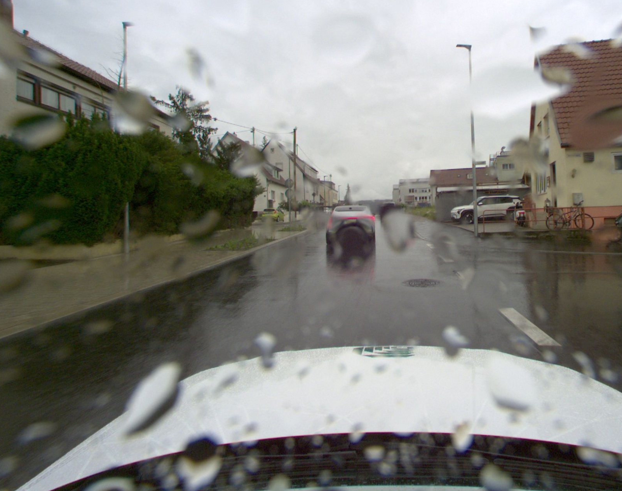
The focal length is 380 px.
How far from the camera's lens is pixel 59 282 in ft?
41.3

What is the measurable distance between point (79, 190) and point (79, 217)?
2.57 feet

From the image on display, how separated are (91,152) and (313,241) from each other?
24.3 feet

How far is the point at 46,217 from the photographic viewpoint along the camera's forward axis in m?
12.3

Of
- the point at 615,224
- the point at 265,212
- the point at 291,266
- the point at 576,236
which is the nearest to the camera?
the point at 291,266

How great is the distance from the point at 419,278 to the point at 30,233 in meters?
11.2

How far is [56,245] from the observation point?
12.7 metres

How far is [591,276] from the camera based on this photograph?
13764 mm

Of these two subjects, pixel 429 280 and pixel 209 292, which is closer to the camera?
pixel 429 280

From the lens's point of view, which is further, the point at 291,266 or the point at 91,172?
the point at 91,172

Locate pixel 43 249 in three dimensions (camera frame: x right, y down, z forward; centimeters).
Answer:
(-757, 0, 1265)

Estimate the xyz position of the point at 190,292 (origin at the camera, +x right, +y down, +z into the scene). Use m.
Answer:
(-5.07, 1.96, 18.22)

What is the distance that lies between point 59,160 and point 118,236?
10.1 feet

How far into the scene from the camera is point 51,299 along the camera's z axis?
12.5 metres

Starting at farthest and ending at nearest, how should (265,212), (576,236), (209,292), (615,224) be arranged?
(265,212)
(209,292)
(576,236)
(615,224)

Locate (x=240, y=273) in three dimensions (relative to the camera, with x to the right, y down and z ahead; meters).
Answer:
(-3.72, 1.46, 22.83)

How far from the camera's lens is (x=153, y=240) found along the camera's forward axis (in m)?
16.2

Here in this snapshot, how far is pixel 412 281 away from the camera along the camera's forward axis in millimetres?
7238

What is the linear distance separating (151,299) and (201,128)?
16113 mm

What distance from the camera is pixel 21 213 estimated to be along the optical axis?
12.2 m

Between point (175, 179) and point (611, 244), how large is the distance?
15.9m

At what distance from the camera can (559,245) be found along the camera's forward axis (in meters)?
11.2

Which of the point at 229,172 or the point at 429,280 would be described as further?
the point at 229,172
